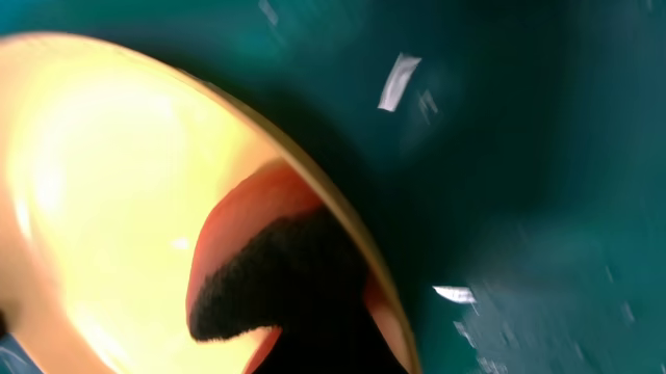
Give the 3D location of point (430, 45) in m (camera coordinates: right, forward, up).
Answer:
(0.021, 0.070, 0.029)

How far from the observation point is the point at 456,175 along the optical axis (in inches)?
3.09

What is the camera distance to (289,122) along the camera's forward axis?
0.089 m

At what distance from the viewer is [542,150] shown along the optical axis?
0.070m

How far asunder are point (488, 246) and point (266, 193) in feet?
0.193

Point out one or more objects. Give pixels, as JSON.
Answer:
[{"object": "sponge", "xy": [261, 286]}]

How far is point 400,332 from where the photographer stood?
9.7 centimetres

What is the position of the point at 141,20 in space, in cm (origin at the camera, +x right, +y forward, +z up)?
(-5.2, 9.2, 4.5)

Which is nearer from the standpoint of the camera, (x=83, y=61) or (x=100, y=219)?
(x=83, y=61)

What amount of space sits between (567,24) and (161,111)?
0.103 metres

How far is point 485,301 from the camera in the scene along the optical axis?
8.8 centimetres

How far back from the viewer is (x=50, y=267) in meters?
0.154

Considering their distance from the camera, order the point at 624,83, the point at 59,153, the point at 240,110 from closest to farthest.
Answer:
the point at 624,83, the point at 240,110, the point at 59,153

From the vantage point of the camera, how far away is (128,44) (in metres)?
0.097

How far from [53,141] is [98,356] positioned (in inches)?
4.28

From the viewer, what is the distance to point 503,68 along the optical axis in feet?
0.221

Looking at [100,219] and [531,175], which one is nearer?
[531,175]

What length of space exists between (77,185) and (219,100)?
0.079 m
